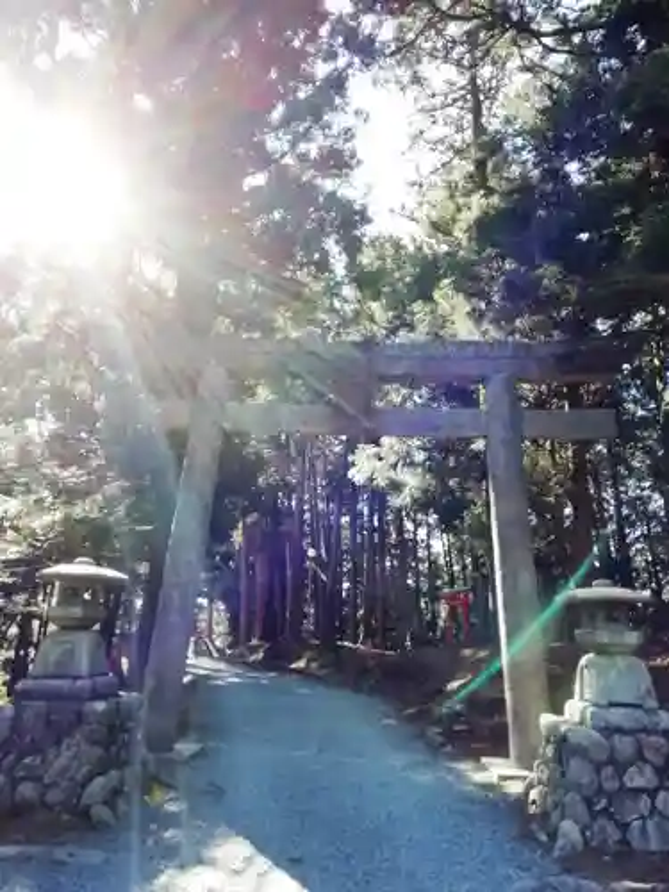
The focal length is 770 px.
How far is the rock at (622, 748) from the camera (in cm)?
437.9
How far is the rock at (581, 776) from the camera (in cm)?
441.0
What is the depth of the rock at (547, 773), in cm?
478.9
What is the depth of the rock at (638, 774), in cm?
434.0
